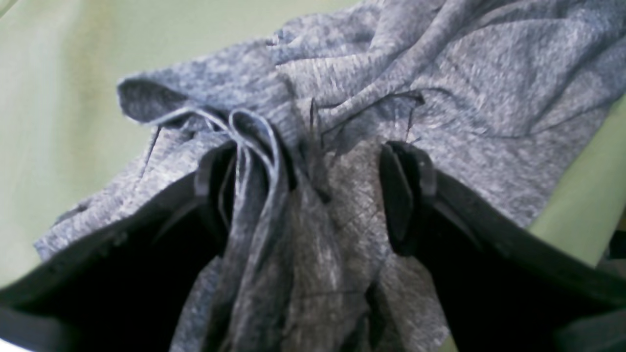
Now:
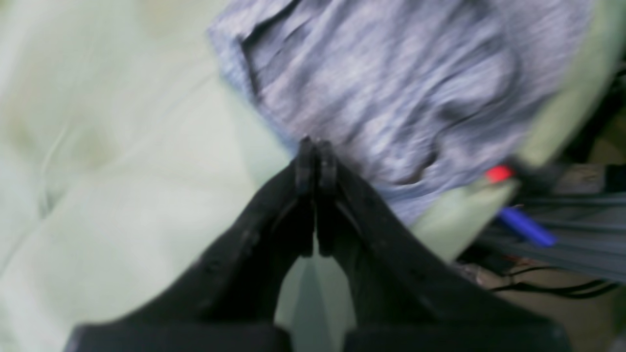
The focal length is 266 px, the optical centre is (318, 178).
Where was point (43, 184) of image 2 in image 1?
out of view
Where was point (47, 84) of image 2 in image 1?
out of view
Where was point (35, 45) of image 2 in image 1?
out of view
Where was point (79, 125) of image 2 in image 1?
out of view
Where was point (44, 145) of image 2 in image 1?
out of view
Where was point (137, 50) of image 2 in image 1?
[47, 196]
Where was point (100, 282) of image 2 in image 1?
out of view
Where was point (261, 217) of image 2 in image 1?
on the gripper
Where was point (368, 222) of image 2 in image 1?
on the gripper
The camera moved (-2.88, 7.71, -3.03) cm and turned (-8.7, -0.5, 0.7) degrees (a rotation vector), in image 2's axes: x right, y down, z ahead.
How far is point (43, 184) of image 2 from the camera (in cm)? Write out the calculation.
Same point in image 1: out of view, so can't triangulate
Depth by eye ≈ 16.8 cm
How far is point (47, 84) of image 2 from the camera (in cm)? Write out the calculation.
Same point in image 1: out of view, so can't triangulate
Depth by eye ≈ 17.7 cm
